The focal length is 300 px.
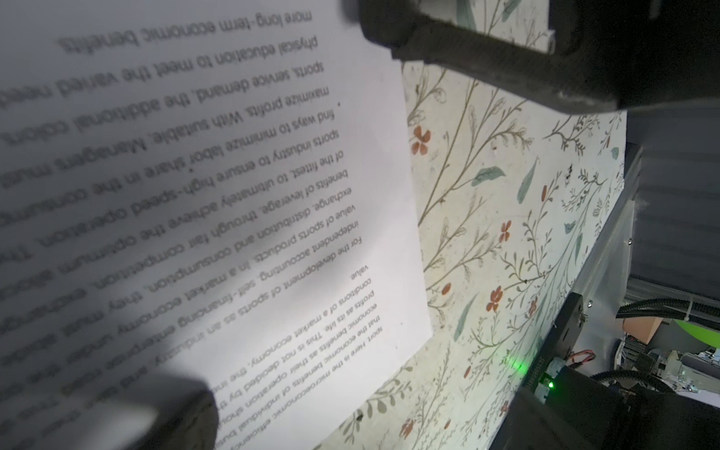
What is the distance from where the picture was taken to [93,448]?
78 millimetres

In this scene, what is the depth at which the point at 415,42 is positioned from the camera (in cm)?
9.3

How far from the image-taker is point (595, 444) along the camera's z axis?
248 mm

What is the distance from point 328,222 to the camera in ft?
0.36

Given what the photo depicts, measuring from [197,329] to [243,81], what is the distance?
6.7 cm

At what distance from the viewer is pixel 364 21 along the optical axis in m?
0.09

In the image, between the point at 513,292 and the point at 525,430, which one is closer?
the point at 525,430

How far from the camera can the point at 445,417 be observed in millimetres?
201

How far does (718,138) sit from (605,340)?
33.3cm

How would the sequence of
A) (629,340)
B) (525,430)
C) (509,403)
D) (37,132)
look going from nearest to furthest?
(37,132)
(525,430)
(509,403)
(629,340)

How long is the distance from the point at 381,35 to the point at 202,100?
0.06m

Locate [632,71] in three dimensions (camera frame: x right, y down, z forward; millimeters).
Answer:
(76, -40, 86)

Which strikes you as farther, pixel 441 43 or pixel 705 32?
pixel 441 43

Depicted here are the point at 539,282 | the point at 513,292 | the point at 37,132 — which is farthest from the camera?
the point at 539,282

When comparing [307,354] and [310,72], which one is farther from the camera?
[307,354]

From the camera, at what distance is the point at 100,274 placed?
0.236ft

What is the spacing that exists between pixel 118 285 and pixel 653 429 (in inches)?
13.73

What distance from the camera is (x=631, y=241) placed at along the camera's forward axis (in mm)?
493

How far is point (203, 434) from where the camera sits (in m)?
0.09

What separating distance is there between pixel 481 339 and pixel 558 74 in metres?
0.17

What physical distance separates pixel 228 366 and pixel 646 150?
0.52 m

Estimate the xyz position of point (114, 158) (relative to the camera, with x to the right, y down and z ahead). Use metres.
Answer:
(-0.056, -0.014, 0.069)

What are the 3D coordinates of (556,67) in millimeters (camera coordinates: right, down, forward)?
(57, -43, 90)
